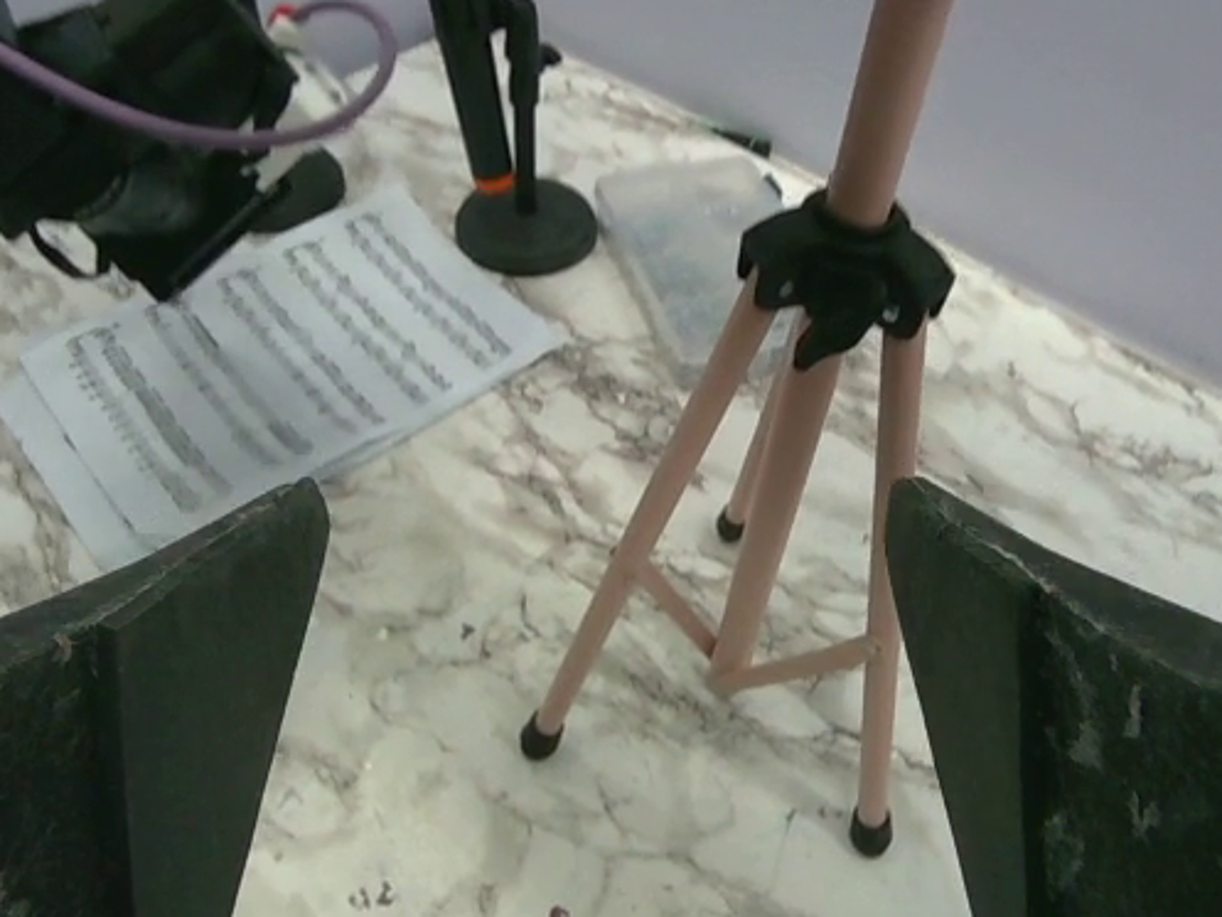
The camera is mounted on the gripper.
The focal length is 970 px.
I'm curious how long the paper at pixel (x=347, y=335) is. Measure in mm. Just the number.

318

